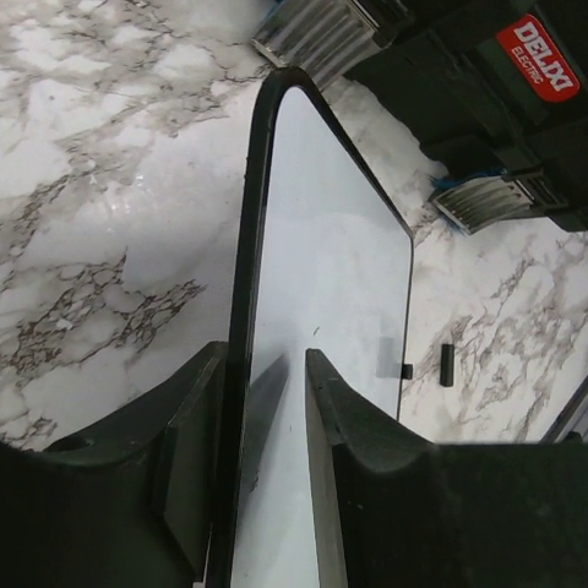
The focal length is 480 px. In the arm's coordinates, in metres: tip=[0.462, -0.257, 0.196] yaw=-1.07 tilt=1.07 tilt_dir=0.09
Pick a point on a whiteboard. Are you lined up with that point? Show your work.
Whiteboard: at (326, 284)
Where the gripper would land, going straight down: (262, 360)
Gap right in the picture ~ 0.037 m
Gap up in the picture ~ 0.025 m
Picture right, in the arm's axes = (cos(yaw), sin(yaw)) = (cos(-1.07), sin(-1.07)) = (0.480, -0.877)
Picture up, in the arm's axes = (-sin(yaw), cos(yaw)) = (0.877, 0.480)
Move = gap right * picture right + gap up * picture up = 0.037 * (0.480, -0.877) + 0.025 * (0.877, 0.480) = (0.040, -0.020) m
Goal = tip + move = (0.462, -0.257) + (0.040, -0.020) = (0.502, -0.277) m
Distance to move = sqrt(0.040**2 + (-0.020)**2) = 0.045 m
Lined up (within 0.02 m)? 0.045 >= 0.02, so no
